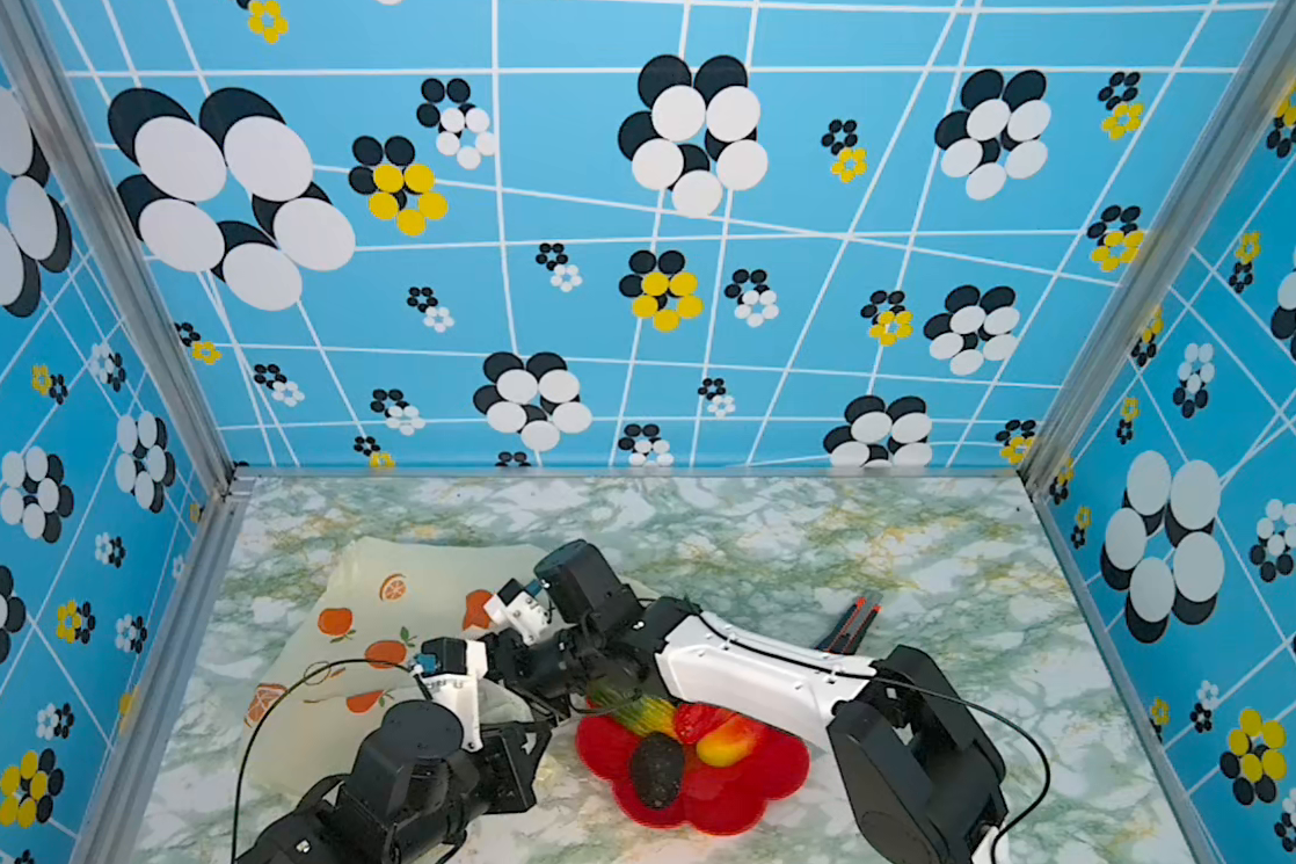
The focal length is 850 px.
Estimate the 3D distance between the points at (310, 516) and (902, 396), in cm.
83.8
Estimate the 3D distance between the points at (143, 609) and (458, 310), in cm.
55.7
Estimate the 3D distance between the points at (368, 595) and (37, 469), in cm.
36.2
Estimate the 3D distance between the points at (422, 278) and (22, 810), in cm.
71.8
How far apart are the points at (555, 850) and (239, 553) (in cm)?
58.7
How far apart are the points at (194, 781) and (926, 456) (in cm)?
105.7
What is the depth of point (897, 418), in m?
1.208
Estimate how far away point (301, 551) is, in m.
1.145
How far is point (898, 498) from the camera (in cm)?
120.0
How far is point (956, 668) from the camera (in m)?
1.036
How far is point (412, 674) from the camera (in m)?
0.668
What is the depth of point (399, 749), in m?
0.562
